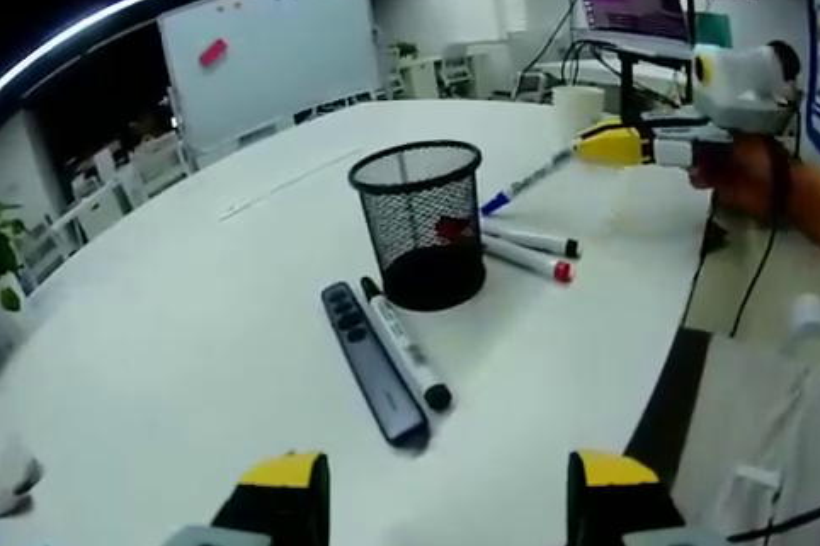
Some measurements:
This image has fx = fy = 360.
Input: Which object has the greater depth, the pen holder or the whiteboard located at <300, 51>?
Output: The whiteboard
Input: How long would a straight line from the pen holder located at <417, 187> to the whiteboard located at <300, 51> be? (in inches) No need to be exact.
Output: 55 inches
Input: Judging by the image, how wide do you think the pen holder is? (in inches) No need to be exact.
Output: 3 inches
